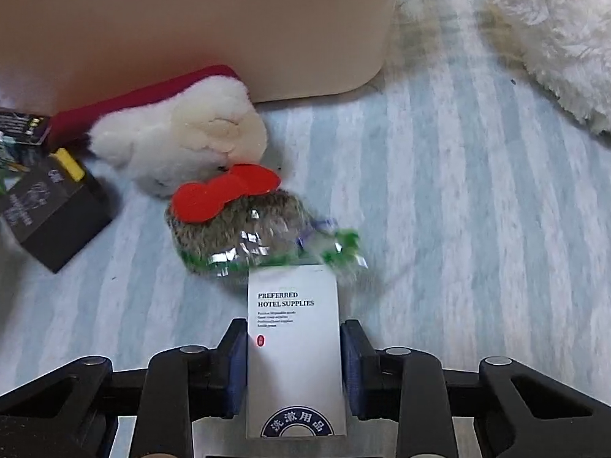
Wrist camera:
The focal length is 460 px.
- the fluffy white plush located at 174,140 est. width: 33 mm
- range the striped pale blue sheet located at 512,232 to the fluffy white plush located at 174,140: 144 mm
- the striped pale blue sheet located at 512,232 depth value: 184 mm
